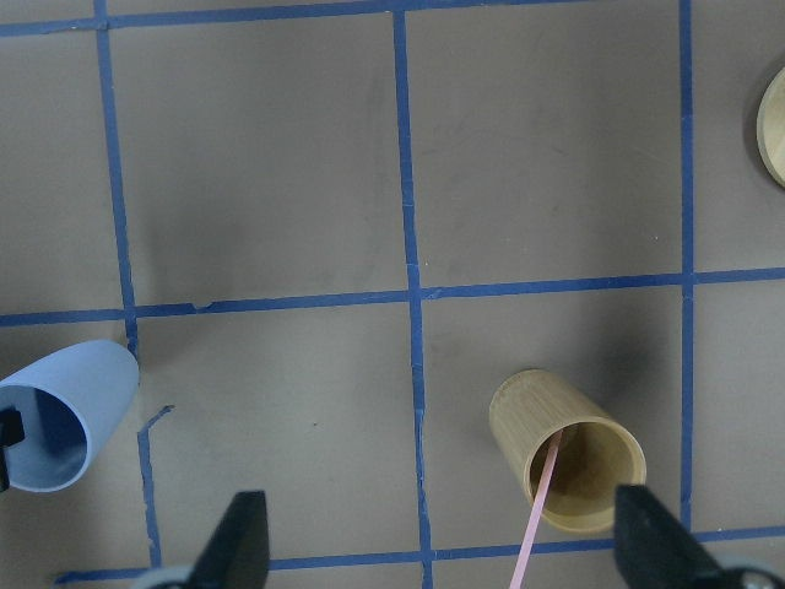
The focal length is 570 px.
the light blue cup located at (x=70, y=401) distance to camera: 37 centimeters
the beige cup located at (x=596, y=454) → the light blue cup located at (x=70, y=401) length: 38 centimeters
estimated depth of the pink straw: 35 centimeters
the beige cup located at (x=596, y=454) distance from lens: 45 centimeters
